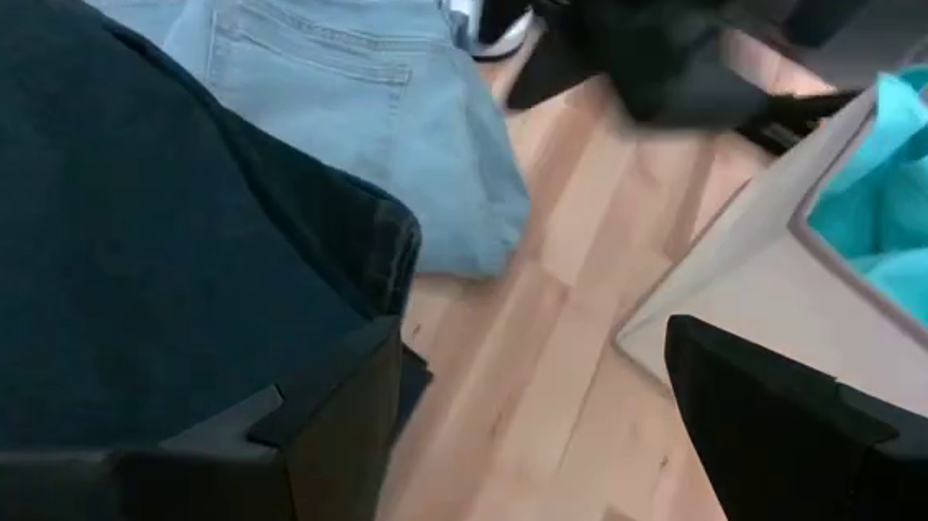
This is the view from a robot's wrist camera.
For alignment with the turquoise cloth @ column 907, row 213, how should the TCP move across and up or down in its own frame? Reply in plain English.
Go 10.6 inches to the right and 1.6 inches down.
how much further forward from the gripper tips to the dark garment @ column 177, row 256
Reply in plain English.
Approximately 4.3 inches.
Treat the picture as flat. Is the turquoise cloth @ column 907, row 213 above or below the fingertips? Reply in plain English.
In the picture, the turquoise cloth @ column 907, row 213 is above the fingertips.
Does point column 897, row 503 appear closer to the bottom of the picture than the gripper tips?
Yes.
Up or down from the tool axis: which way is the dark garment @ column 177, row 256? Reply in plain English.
For pointing at the dark garment @ column 177, row 256, the required vertical shift in the end effector's frame is down.
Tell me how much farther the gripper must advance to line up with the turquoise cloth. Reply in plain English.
Looks like 9.4 inches.
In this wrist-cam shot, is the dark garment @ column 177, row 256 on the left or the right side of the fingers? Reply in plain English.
Left, judging by the image.
